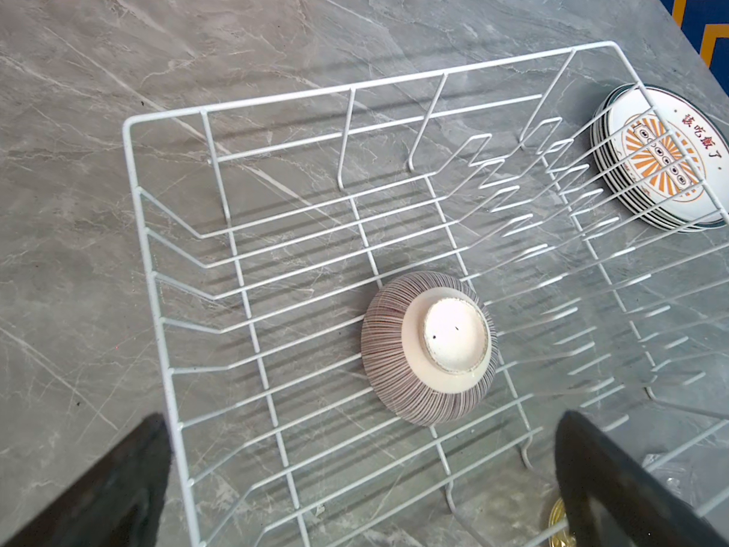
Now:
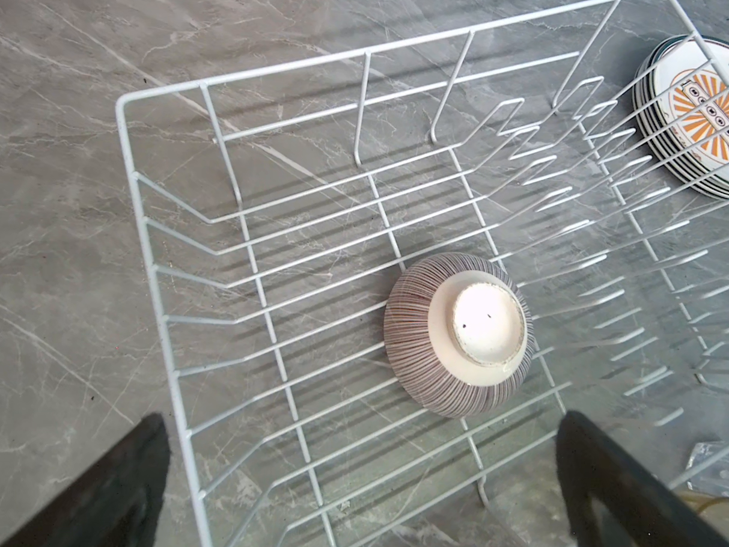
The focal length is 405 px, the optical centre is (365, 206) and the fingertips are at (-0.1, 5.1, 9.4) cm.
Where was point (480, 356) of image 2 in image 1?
[448, 364]
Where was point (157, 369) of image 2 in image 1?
[143, 376]
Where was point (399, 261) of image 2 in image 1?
[377, 279]
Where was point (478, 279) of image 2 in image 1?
[448, 295]
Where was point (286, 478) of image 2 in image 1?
[264, 482]
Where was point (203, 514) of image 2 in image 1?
[193, 516]
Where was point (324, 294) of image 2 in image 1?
[305, 307]
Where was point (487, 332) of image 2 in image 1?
[455, 343]
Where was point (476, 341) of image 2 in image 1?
[444, 351]
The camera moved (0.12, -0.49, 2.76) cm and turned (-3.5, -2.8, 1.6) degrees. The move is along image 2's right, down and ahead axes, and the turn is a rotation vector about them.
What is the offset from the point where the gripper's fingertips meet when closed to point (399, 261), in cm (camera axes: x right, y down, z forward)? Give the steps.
Same point in image 1: (377, 279)
Lens distortion: small
Corrected for the turn = (377, 279) rotated by (3.5, 2.8, -1.6) degrees = (398, 253)
Parallax in y = 253 - 261 = -8 px, too small to triangulate
Depth ≈ 34.1 cm
Right of the camera ≈ 2.9 cm
Down from the camera ≈ 4.3 cm
From the fingertips = (right, down, depth) - fingertips = (2.9, 4.3, 34.1) - (-0.1, 5.1, 9.4) = (3.0, -0.8, 24.7) cm
Between the fingers? no
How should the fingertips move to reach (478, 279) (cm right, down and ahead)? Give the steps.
Same point in image 1: (448, 295)
Lens distortion: small, but non-square pixels can throw off triangulation
Depth ≈ 27.7 cm
Right of the camera ≈ 7.8 cm
Down from the camera ≈ 4.7 cm
From the fingertips = (right, down, depth) - fingertips = (7.8, 4.7, 27.7) - (-0.1, 5.1, 9.4) = (7.9, -0.4, 18.3) cm
Between the fingers? no
